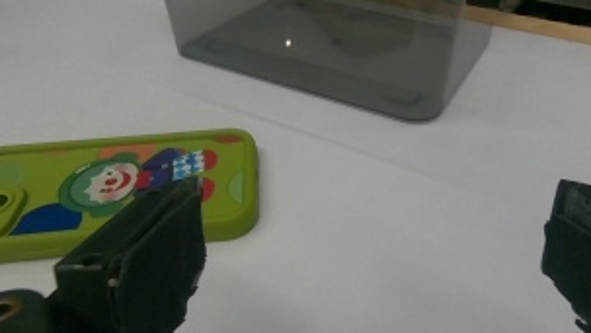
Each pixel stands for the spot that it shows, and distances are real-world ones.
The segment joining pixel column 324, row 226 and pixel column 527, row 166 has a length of 124 millimetres.
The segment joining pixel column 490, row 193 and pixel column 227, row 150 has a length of 144 millimetres.
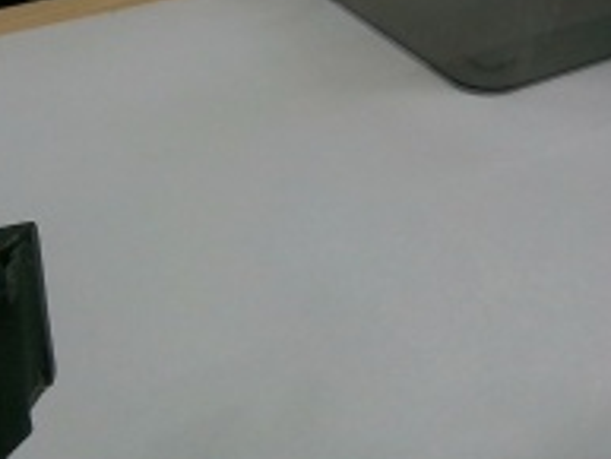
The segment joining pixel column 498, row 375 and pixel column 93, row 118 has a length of 212 millimetres.
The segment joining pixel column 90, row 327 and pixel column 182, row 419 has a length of 48 millimetres.
